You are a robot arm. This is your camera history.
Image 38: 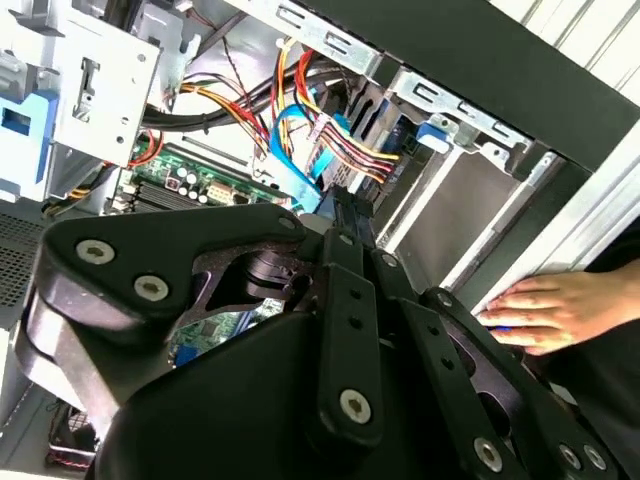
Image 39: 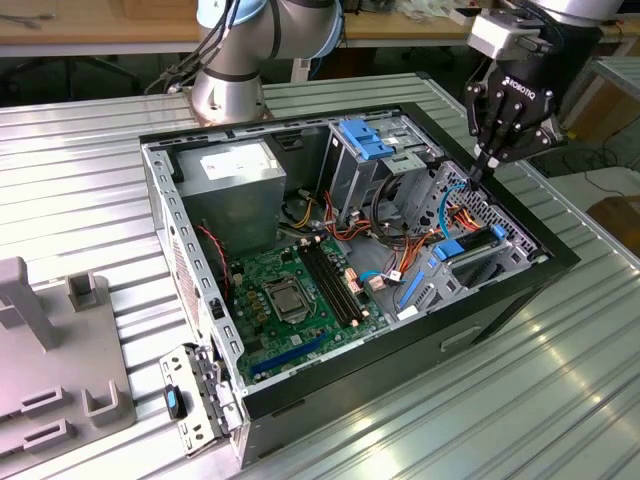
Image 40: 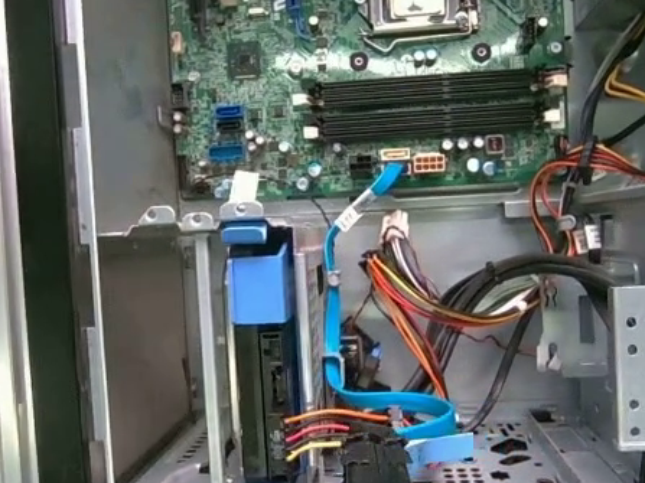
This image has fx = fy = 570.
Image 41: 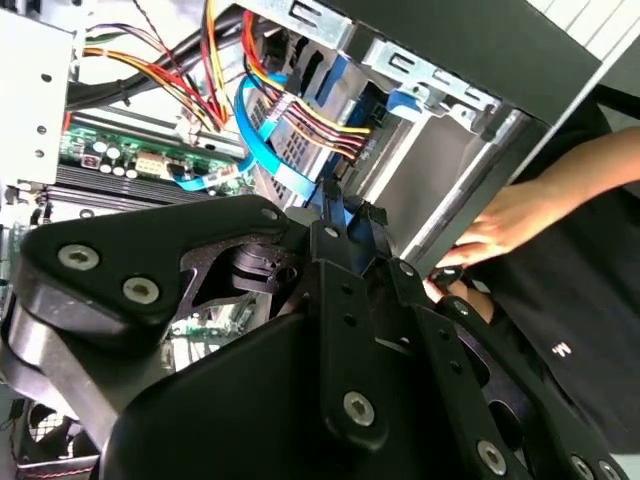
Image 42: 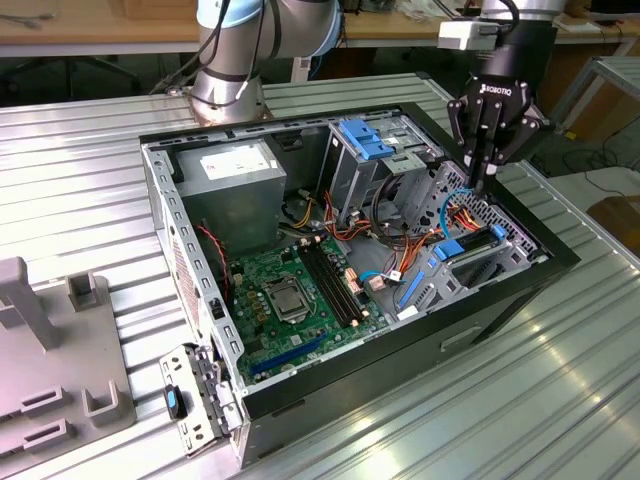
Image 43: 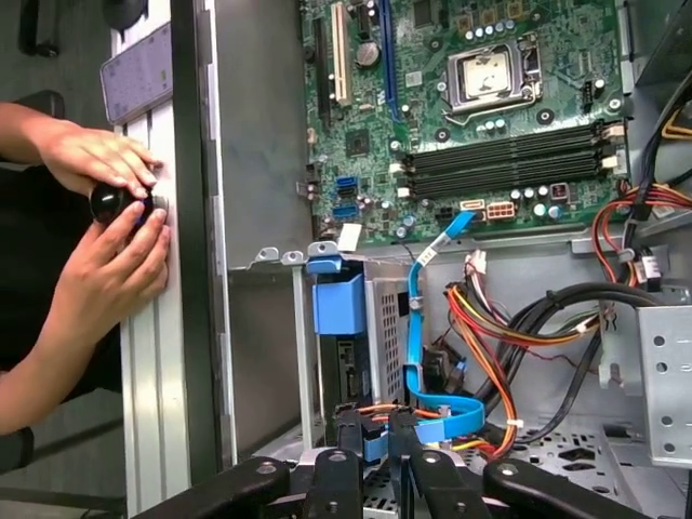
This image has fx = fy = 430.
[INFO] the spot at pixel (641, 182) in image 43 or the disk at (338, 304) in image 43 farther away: The spot at pixel (641, 182) in image 43.
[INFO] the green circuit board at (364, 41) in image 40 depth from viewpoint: 36 cm.
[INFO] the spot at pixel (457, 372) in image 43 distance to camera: 33 cm.
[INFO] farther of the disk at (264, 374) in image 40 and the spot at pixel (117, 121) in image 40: The spot at pixel (117, 121) in image 40.
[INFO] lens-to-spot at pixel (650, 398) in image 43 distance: 16 cm.
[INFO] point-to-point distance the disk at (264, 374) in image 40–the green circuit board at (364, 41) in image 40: 23 cm.
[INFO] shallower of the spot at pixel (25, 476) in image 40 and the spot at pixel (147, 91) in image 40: The spot at pixel (147, 91) in image 40.
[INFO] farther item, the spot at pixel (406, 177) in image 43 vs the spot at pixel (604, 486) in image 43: The spot at pixel (406, 177) in image 43.
